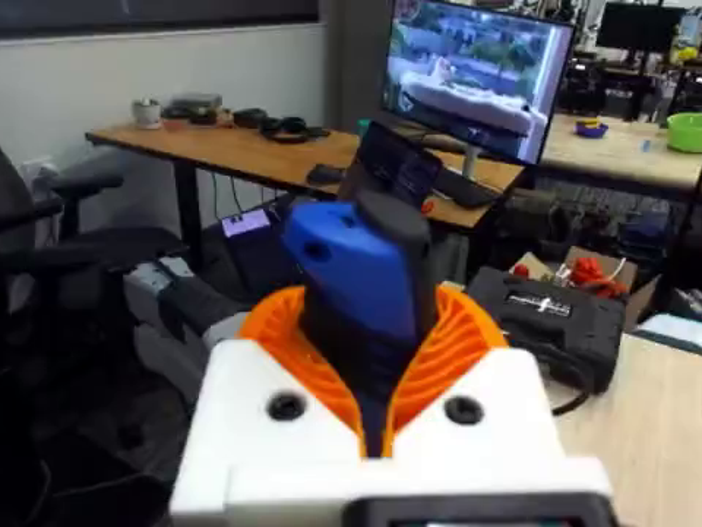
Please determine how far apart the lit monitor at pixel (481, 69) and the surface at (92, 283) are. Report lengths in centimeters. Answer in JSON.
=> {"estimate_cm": 135}
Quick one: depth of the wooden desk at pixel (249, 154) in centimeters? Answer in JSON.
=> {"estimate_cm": 197}
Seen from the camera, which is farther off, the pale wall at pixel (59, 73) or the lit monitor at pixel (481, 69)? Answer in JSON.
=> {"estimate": "pale wall"}
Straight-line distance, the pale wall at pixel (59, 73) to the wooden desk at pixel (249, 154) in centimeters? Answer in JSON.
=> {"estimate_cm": 88}
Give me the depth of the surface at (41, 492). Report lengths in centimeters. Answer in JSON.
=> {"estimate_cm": 146}
